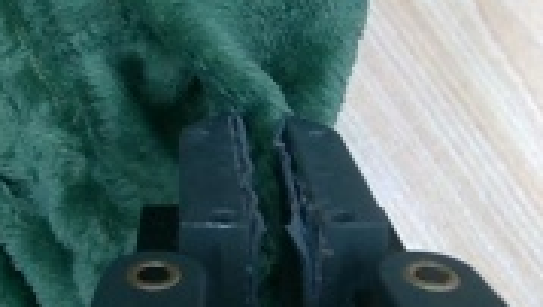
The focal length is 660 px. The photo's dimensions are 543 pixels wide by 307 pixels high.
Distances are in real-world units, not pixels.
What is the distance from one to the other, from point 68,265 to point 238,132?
1.72 inches

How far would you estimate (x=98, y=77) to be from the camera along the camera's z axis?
0.118m

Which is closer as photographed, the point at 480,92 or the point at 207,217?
the point at 207,217

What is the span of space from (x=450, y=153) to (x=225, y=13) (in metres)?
0.132

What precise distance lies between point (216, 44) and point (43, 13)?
0.044 metres

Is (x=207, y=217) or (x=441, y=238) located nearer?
(x=207, y=217)

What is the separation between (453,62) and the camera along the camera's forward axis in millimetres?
221

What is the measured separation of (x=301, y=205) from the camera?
8.3 cm

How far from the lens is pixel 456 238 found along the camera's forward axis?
0.680 ft

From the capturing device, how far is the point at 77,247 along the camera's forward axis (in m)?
0.112

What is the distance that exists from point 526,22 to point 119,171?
0.543 ft

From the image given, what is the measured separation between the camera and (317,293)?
0.253ft

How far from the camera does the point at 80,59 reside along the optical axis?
118mm

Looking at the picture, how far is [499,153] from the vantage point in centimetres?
21.6

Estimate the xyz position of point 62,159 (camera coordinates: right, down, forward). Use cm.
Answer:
(-3.7, 0.1, 11.4)

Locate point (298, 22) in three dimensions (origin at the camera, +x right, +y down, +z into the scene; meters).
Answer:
(0.004, -0.020, 0.101)

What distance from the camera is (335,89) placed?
10.8cm

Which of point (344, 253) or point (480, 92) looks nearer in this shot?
point (344, 253)

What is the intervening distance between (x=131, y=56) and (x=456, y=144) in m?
0.130

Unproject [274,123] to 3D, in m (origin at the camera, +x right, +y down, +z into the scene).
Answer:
(0.000, -0.005, 0.098)

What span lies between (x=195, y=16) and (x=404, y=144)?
0.423 feet
